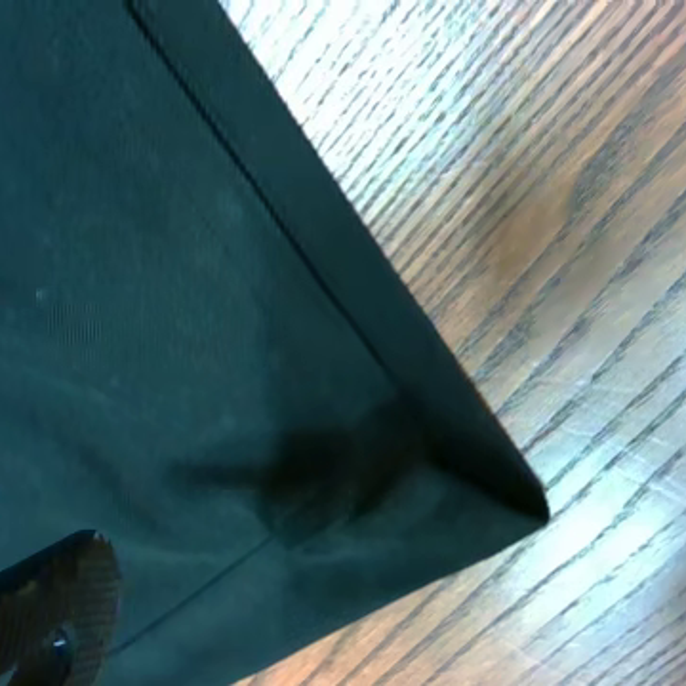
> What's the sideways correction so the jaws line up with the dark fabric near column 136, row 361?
7.0 cm to the left
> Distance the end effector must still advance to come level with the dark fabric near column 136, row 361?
about 7.1 cm
